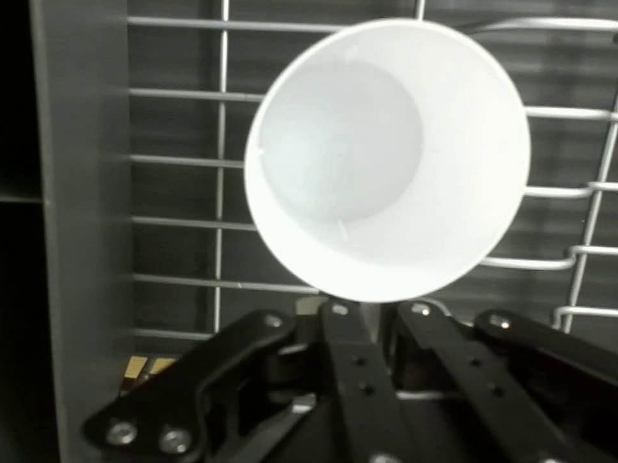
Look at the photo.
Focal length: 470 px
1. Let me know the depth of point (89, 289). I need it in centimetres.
around 16.1 centimetres
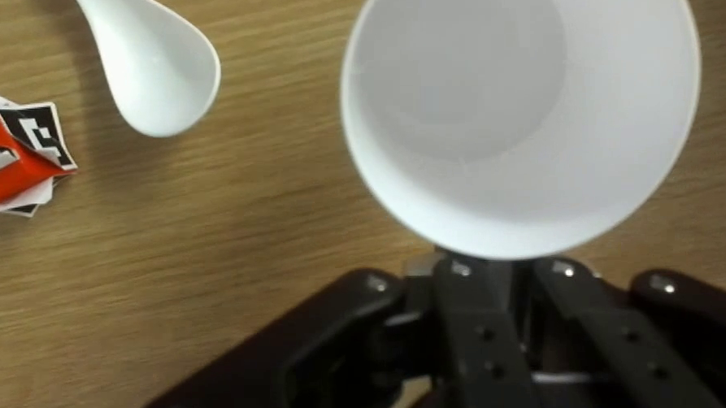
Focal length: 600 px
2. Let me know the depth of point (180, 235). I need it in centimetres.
around 24.0 centimetres
